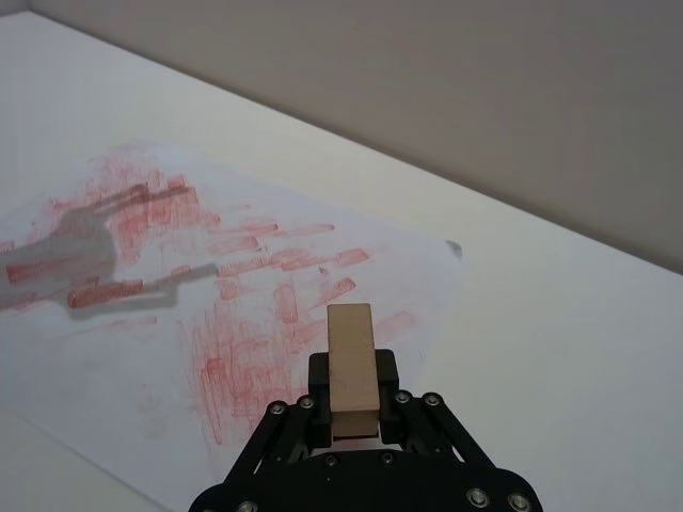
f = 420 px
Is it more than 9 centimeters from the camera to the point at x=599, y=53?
yes
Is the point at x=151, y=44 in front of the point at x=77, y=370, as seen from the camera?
no
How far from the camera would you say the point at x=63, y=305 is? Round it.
24 centimeters
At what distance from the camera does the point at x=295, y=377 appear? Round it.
22 centimeters
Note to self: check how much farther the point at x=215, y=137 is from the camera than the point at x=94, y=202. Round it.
6 centimeters
